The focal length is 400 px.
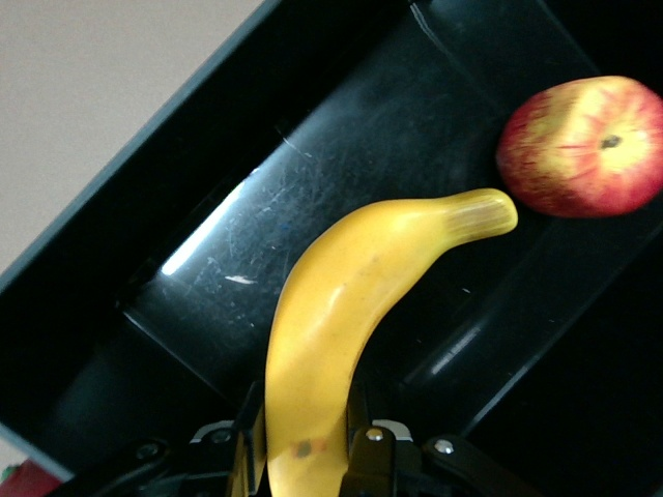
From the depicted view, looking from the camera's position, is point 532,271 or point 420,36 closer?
point 420,36

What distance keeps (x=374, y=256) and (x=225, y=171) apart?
4.90 inches

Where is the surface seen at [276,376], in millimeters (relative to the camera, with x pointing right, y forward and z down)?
(-20, 134, 41)

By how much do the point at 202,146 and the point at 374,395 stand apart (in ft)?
0.571

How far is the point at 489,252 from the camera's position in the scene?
24.7 centimetres

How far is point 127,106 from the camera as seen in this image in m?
0.218

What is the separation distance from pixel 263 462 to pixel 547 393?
0.177 metres

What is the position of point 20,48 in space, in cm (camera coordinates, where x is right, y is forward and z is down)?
(-16.4, 20.9, -10.7)

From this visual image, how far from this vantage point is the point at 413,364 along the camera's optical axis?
0.249 metres

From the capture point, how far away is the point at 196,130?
148mm

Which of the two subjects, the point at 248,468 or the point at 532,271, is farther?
the point at 532,271

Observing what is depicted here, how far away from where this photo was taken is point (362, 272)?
0.133m

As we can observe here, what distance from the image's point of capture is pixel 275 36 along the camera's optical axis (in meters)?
0.142

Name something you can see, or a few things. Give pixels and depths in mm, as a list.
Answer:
- apple (582, 144): 181 mm
- banana (342, 300): 132 mm

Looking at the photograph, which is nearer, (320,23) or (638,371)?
(320,23)

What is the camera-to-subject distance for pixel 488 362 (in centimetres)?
25.5

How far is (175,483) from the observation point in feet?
0.335

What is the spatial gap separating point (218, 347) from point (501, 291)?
17.7 cm
